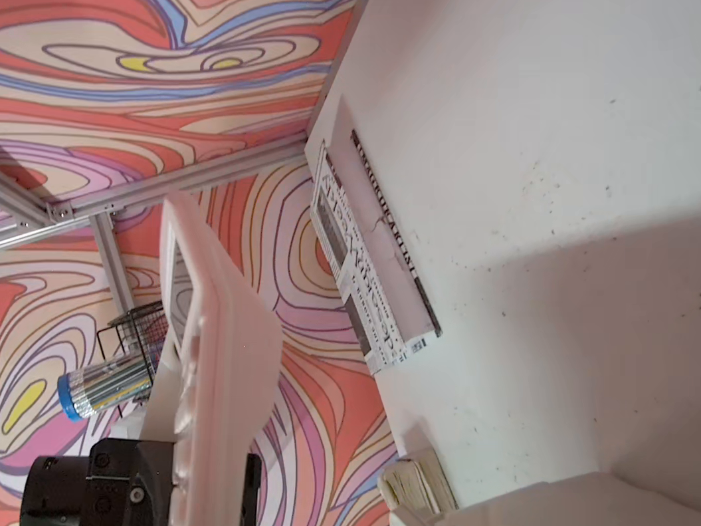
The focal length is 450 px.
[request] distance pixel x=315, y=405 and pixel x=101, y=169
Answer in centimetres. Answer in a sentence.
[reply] The 3D distance between pixel x=315, y=405 and pixel x=101, y=169 comes to 50.9 cm.
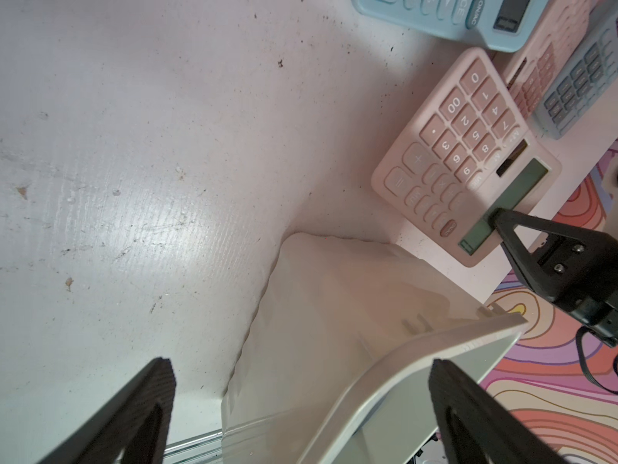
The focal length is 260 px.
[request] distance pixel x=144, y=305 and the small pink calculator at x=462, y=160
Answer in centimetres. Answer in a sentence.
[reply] The 3D distance between pixel x=144, y=305 and the small pink calculator at x=462, y=160 comes to 28.4 cm.
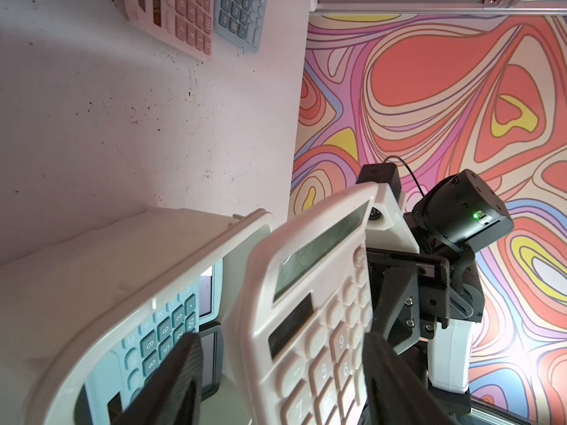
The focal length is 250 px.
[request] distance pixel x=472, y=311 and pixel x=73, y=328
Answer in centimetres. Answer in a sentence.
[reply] The 3D distance between pixel x=472, y=311 and pixel x=73, y=328 comes to 36.3 cm.
